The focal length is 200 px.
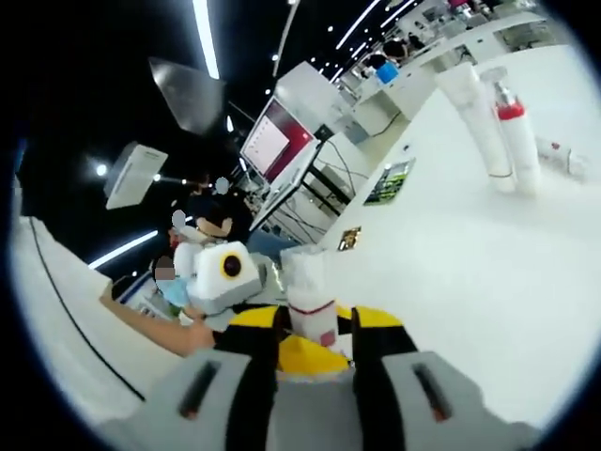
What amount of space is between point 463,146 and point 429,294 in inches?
13.02

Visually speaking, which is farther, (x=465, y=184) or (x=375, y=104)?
(x=375, y=104)

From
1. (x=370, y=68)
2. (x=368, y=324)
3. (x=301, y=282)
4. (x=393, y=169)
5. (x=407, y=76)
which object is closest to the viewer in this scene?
(x=368, y=324)

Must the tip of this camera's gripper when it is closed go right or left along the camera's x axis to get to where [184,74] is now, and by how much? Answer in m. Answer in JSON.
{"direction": "left", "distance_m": 0.409}

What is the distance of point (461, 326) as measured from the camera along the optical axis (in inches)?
5.77

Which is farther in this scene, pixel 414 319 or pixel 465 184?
pixel 465 184

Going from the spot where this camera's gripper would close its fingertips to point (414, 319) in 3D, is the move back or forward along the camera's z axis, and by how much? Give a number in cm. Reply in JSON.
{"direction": "forward", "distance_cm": 7.6}

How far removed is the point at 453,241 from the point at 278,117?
2.223 ft

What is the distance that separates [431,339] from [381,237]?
233 millimetres

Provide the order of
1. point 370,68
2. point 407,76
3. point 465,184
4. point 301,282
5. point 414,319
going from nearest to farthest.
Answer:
point 301,282
point 414,319
point 465,184
point 407,76
point 370,68

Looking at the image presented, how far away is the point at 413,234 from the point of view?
307mm

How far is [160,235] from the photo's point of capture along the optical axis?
3.645m

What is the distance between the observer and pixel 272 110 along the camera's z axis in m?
0.644

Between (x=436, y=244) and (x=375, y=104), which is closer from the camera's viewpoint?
(x=436, y=244)

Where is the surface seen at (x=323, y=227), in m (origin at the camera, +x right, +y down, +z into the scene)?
(0.098, 0.075, 2.044)

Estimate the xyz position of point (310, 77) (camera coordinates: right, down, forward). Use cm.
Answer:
(-9.4, -362.6, 404.0)

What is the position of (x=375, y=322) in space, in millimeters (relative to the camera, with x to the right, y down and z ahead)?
(29, 49, 81)

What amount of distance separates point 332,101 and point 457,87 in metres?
4.978

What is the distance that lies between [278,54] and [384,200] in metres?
4.388

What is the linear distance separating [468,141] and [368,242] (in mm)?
328

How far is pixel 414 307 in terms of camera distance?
8.52 inches

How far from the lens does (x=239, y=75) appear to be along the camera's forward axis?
2.900 metres

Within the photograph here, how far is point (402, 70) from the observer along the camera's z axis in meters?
2.248

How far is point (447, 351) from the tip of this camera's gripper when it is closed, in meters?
0.158

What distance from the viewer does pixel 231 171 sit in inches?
170.46

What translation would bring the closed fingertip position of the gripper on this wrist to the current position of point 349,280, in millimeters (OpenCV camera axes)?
(58, 60, 236)

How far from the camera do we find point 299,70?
155.79 inches
